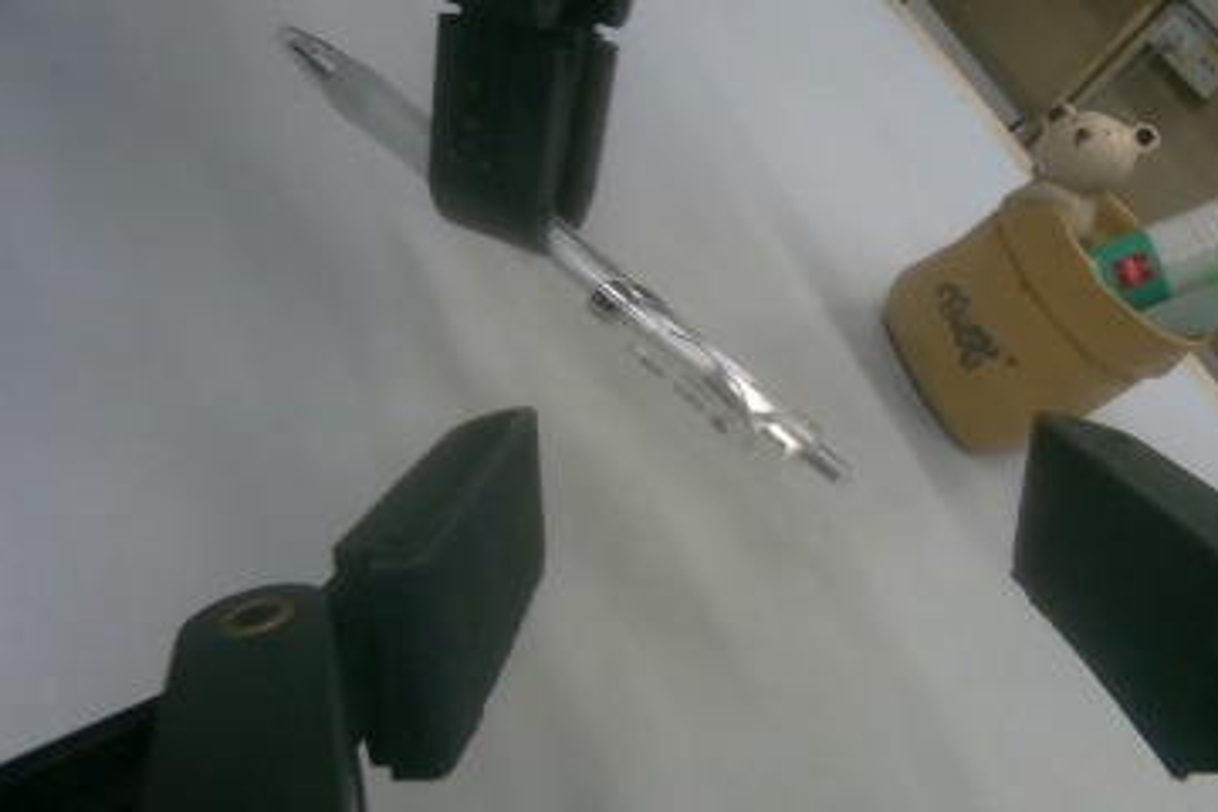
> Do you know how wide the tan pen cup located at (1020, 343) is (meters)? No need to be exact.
0.07 m
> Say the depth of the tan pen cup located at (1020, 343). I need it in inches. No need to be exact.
9 in
